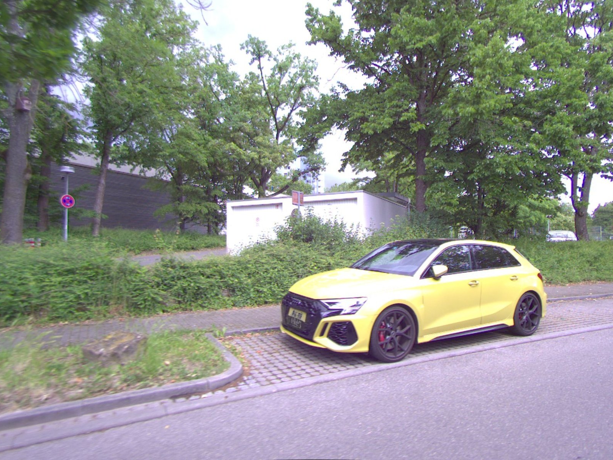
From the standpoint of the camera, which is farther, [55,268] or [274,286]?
[274,286]

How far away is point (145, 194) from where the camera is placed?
108 feet

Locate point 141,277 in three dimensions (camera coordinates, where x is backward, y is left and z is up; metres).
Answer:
(-7.03, 3.04, -0.84)

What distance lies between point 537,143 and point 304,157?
80.7 feet

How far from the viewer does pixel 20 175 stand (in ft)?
29.0

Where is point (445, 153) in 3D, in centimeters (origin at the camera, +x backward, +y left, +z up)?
(-1310, -486, 258)

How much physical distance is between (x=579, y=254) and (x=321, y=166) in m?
22.8

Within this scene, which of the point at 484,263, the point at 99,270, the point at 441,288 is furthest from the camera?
the point at 99,270

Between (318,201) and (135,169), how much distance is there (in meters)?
24.9

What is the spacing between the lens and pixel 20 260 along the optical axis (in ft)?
22.3

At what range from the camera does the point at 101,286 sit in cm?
668

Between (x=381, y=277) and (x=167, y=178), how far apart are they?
29.0 m

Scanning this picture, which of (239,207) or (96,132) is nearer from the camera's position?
(239,207)

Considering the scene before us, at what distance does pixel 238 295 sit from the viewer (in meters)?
7.58

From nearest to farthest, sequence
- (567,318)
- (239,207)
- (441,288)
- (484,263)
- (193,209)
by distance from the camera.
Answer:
1. (441,288)
2. (484,263)
3. (567,318)
4. (239,207)
5. (193,209)

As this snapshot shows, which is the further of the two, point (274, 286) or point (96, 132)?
point (96, 132)

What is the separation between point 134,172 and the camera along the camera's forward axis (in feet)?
105

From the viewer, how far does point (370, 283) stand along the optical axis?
4443 millimetres

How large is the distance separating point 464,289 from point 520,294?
4.21ft

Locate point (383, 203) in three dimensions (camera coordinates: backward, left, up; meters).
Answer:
(-16.84, -3.46, 1.13)

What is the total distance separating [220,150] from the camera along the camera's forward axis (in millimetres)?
26634

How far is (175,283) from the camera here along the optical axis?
714 cm

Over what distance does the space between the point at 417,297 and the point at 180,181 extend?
2673 centimetres
